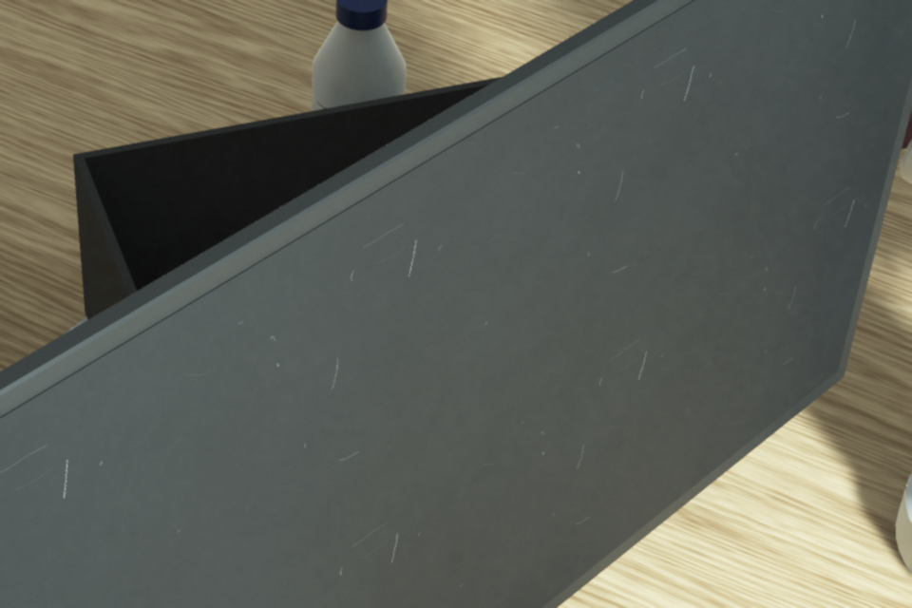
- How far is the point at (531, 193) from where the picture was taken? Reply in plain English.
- I'd say 0.79 meters.
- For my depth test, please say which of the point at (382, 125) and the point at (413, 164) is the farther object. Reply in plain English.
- The more distant is the point at (382, 125).
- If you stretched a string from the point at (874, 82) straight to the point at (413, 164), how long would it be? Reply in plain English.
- Approximately 0.32 meters.
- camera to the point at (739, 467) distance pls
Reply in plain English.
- 1.23 meters or so.
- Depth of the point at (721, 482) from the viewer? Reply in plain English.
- It's about 1.22 meters away.
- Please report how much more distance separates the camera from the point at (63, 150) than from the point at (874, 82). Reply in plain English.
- Roughly 0.43 meters farther from the camera.
